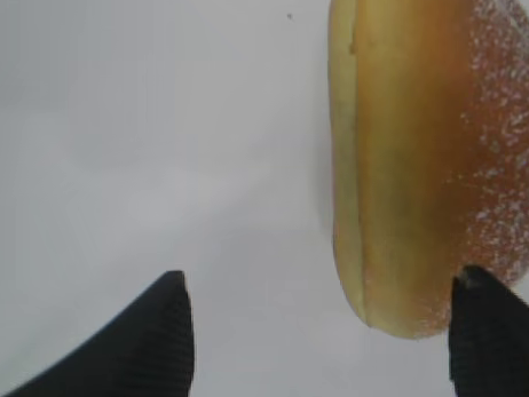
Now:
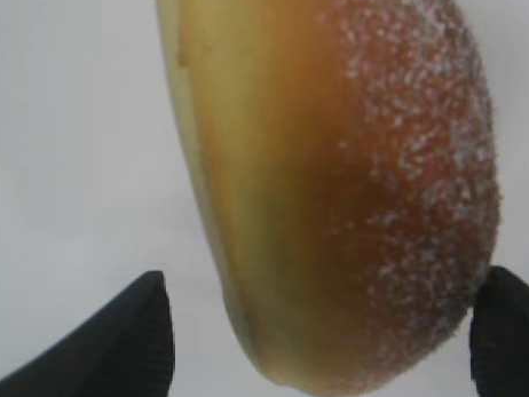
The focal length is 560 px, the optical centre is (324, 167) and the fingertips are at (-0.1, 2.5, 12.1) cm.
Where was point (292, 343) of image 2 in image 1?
[397, 277]
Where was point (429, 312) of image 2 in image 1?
[509, 254]
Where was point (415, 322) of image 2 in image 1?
[497, 261]
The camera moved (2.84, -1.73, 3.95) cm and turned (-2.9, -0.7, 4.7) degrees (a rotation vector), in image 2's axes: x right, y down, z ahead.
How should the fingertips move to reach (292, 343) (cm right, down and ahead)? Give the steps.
Match in image 1: (397, 277)
Lens distortion: small
Without the rotation = (397, 277) rotated by (2.9, 0.7, -4.7) degrees = (411, 241)
Parallax in x = 411 - 292 = 119 px
Pixels from centre = 411 - 324 = 87 px
Depth = (focal length * move right - pixels from centre * move ahead) / parallax = (560 * 2.84 - 87 * 3.95) / 119 = (1590.4 - 343.65) / 119 = 1246.75 / 119 = 10.5 cm
Right of the camera = (x - centre x) * depth / focal length = (292 - 324) * 10.5 / 560 = -0.6 cm
Down from the camera = (y - centre y) * depth / focal length = (343 - 167) * 10.5 / 560 = 3.3 cm
From the fingertips = (right, down, depth) - fingertips = (-0.6, 3.3, 10.5) - (-0.1, 2.5, 12.1) = (-0.5, 0.8, -1.6) cm
If I closed now, would that point be between the fingertips? yes
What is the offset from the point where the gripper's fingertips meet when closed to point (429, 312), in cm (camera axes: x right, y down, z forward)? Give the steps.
Match in image 1: (509, 254)
Lens distortion: small
Without the rotation = (509, 254) rotated by (2.9, 0.7, -4.7) degrees = (521, 210)
Parallax in y = 210 - 312 = -102 px
Pixels from centre = 210 - 167 = 43 px
Depth = (focal length * move down - pixels from centre * move ahead) / parallax = (560 * (-1.73) - 43 * 3.95) / (-102) = (-968.8 - 169.85) / (-102) = -1138.65 / (-102) = 11.2 cm
Right of the camera = (x - centre x) * depth / focal length = (429 - 324) * 11.2 / 560 = 2.1 cm
Down from the camera = (y - centre y) * depth / focal length = (312 - 167) * 11.2 / 560 = 2.9 cm
From the fingertips = (right, down, depth) - fingertips = (2.1, 2.9, 11.2) - (-0.1, 2.5, 12.1) = (2.2, 0.4, -0.9) cm
If I closed now, would that point be between the fingertips? maybe
